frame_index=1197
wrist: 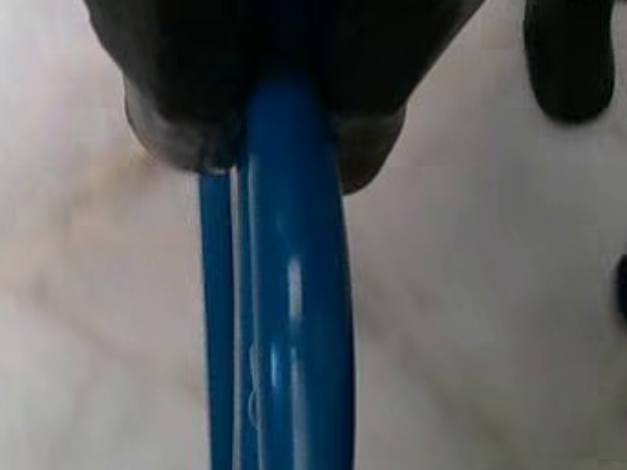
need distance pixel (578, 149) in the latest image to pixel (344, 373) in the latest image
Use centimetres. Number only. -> 59.7
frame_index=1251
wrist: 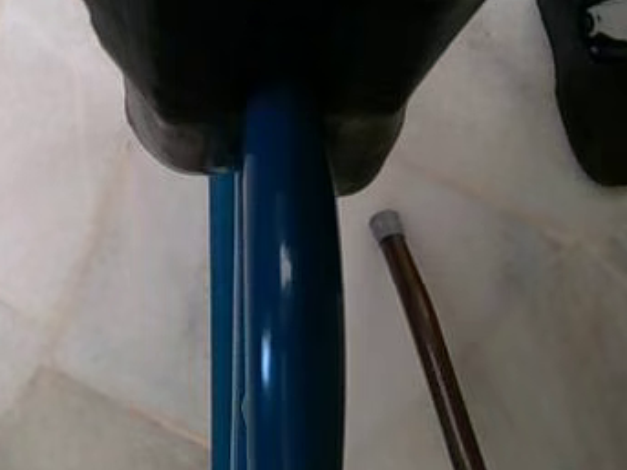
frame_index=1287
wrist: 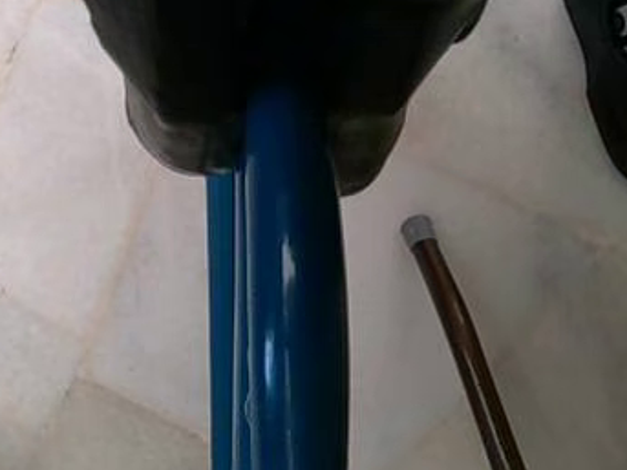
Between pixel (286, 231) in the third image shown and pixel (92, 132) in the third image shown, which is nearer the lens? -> pixel (286, 231) in the third image shown
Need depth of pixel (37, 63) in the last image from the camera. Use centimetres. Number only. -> 57.9
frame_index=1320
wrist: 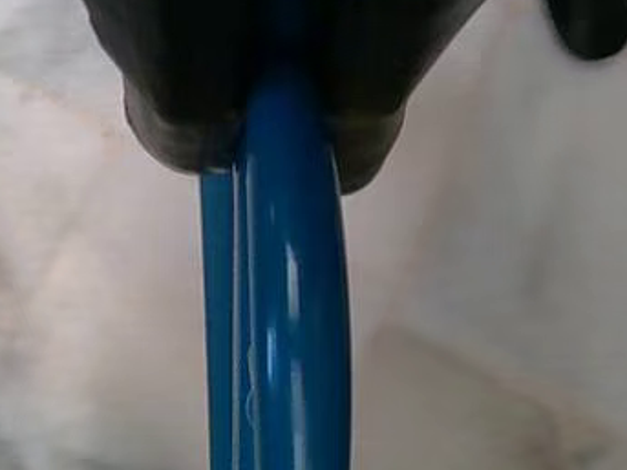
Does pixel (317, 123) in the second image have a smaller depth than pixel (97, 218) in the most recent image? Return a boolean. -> True
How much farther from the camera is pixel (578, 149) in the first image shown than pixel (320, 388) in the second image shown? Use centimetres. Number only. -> 55.5
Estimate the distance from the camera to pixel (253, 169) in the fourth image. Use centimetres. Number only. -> 7.1
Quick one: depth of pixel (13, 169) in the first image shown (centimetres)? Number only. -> 57.6
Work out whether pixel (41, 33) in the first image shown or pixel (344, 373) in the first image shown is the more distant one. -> pixel (41, 33) in the first image shown
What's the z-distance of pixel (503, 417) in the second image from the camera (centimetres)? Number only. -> 62.3
